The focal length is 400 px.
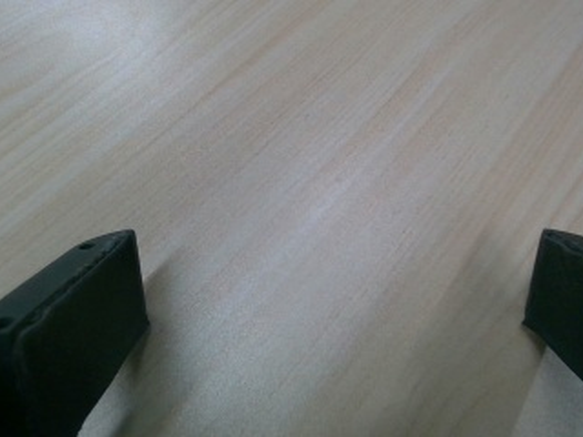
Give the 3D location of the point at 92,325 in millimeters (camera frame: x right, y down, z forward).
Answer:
(-35, 19, 69)

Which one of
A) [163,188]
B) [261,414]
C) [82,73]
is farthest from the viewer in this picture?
[82,73]

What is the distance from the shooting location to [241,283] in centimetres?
10.2

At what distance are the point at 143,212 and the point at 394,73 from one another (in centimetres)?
9.4

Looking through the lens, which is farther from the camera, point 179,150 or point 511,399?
point 179,150

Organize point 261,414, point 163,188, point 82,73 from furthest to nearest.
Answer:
point 82,73
point 163,188
point 261,414

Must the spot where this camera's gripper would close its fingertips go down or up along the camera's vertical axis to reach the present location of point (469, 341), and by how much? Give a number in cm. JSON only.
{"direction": "down", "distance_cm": 2.2}

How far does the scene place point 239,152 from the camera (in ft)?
0.396

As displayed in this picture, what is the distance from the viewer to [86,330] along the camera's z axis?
6.7 centimetres

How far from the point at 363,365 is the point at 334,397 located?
0.010m

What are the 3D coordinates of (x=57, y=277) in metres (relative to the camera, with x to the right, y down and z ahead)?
(-0.040, 0.010, 0.067)

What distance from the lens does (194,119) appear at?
12.6cm

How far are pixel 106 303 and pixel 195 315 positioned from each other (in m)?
0.029

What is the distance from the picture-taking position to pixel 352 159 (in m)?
0.119

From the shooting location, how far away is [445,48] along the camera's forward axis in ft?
0.459

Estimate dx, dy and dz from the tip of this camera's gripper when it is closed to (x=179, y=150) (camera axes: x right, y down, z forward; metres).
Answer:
(-0.045, -0.028, 0.008)

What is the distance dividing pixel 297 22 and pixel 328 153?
60 millimetres

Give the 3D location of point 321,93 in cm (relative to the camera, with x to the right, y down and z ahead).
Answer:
(1.0, -4.1, 13.1)

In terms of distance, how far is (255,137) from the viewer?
12.3 centimetres

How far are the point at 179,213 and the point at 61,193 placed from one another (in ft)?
0.118

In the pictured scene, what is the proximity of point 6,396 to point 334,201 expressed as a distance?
83 millimetres

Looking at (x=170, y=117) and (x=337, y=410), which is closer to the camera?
(x=337, y=410)

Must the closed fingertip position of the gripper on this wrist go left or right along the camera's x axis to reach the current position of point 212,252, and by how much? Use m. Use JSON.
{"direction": "left", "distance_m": 0.032}

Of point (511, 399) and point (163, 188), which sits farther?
point (163, 188)

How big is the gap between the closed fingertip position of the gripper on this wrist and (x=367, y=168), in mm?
26

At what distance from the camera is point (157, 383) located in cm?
9.2

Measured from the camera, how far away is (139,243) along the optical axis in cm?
10.8
